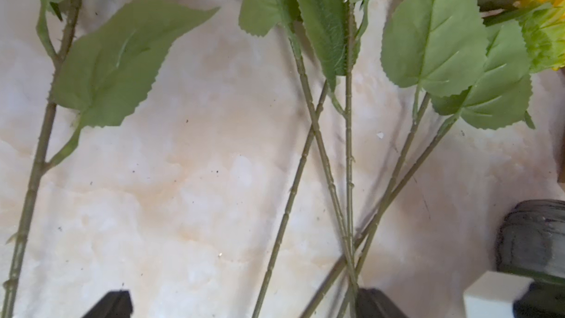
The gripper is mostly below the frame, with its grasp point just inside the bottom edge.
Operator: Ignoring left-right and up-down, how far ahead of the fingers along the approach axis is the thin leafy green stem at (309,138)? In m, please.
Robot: 0.139 m more.
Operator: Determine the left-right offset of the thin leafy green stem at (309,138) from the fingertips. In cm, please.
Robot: About 4.9 cm right, I think.
